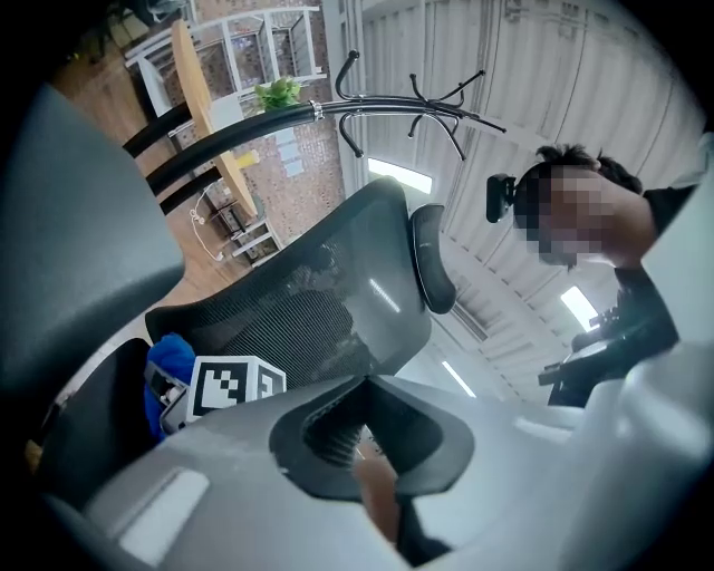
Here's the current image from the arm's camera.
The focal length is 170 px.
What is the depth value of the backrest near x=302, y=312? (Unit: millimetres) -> 231 millimetres.
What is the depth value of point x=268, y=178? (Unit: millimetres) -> 2081 millimetres.
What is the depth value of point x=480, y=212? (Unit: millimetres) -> 1620 millimetres.
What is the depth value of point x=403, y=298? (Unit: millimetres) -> 396 millimetres.
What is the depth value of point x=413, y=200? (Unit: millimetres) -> 2382 millimetres.
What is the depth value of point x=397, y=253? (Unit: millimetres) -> 355 millimetres.
